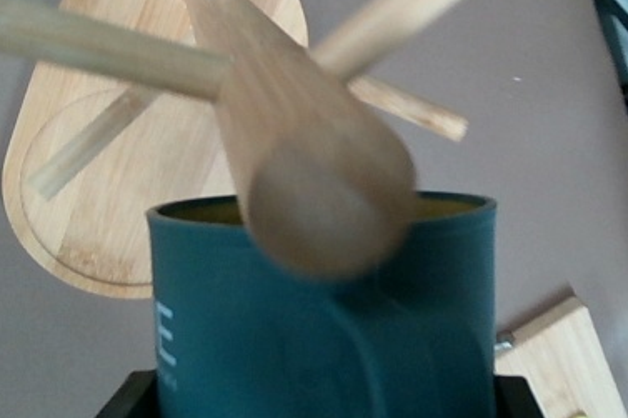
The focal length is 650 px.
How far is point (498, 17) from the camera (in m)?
0.400
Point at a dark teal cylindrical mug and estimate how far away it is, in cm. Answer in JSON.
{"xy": [327, 405], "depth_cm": 10.5}
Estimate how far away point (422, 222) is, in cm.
11.0
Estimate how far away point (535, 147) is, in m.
0.442
